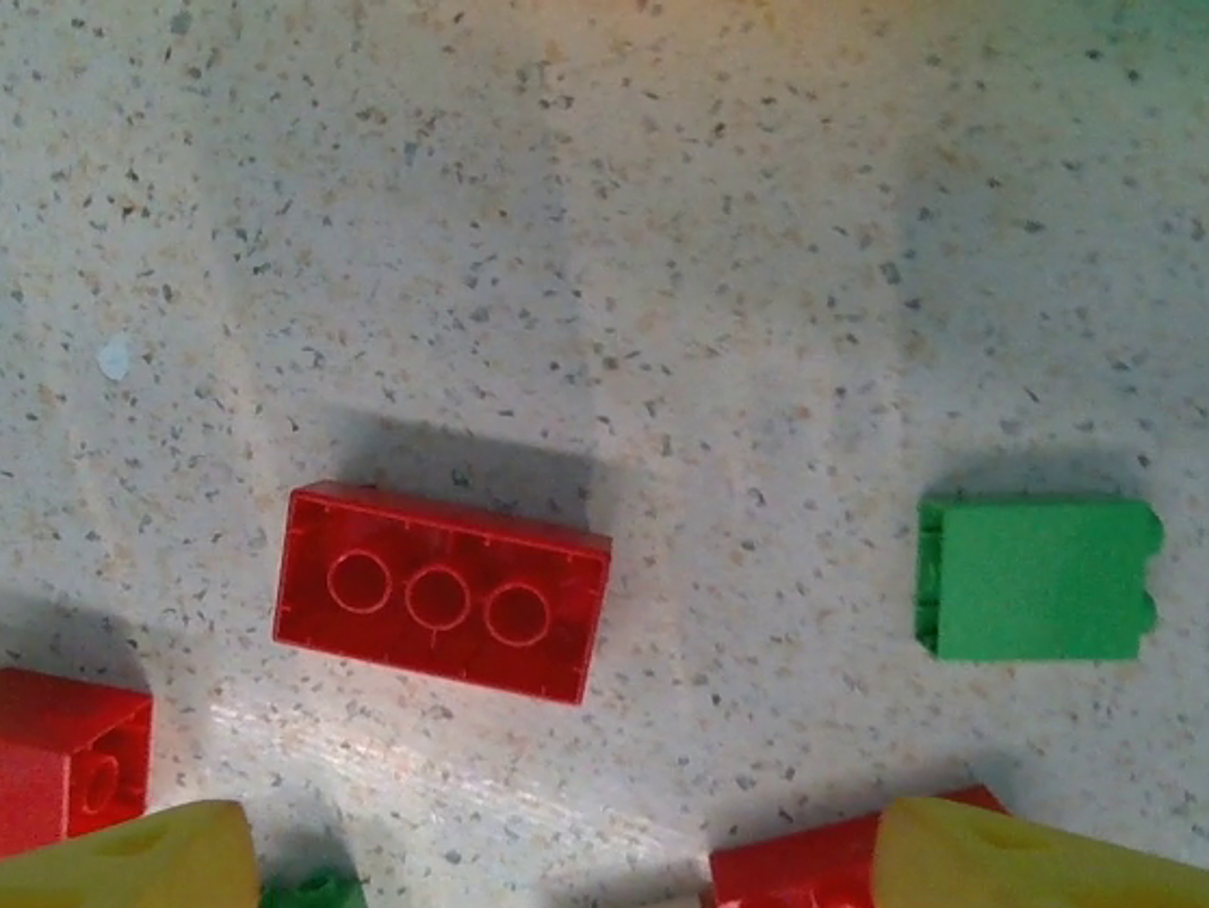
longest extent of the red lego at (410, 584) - 6.3 centimeters.
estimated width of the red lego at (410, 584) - 3.3 centimeters.
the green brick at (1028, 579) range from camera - 16.3 centimeters.
